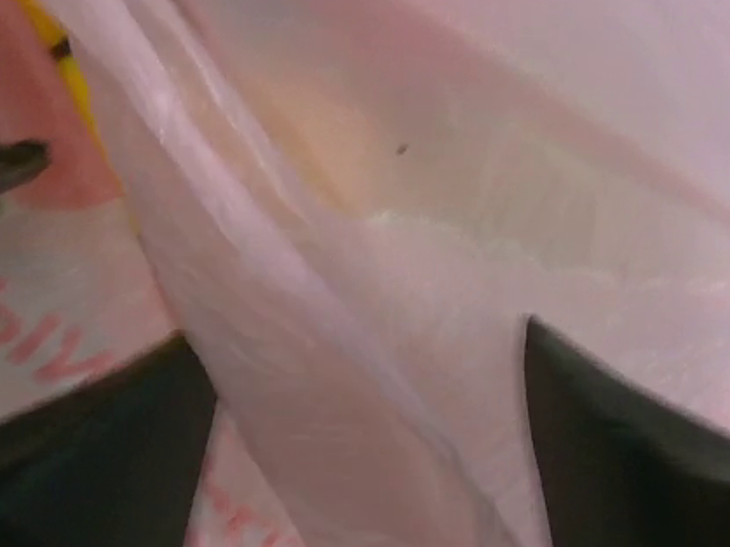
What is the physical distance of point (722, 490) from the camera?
5.9 centimetres

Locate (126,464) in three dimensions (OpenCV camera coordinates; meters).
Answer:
(-0.033, 0.026, 0.097)

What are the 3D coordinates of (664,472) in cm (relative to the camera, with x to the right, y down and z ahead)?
(3.1, 2.1, 7.0)

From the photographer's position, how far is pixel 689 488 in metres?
0.062

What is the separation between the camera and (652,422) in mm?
88

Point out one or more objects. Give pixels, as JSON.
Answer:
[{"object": "bag", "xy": [328, 410]}]

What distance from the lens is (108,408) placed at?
9.6 cm

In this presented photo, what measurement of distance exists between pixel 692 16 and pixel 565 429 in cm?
23.9

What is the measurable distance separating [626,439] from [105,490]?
66 mm

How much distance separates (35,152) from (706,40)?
0.261 m

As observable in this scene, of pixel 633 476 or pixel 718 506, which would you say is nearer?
pixel 718 506

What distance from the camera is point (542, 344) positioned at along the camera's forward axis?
0.127 meters

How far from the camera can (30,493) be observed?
73 mm

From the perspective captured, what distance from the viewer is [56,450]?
0.263 feet

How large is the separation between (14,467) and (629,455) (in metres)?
0.067

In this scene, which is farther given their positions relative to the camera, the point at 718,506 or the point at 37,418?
the point at 37,418

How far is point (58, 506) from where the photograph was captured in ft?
0.259
